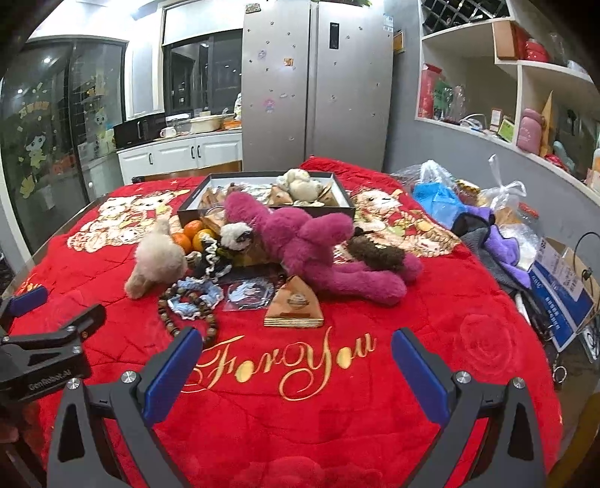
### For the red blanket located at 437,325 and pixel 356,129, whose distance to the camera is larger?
Pixel 356,129 is the more distant one.

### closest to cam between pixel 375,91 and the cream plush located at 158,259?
Going with the cream plush located at 158,259.

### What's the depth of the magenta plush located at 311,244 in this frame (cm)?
22.9 cm or so.

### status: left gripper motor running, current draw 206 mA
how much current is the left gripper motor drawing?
206 mA

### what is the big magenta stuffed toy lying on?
the red table covering

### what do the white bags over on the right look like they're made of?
thin plastic

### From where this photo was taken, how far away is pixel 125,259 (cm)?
That's 30.4 cm.

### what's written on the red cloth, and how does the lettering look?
it says "for you" in fancy gold script.

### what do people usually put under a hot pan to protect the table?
a trivet or heat mat

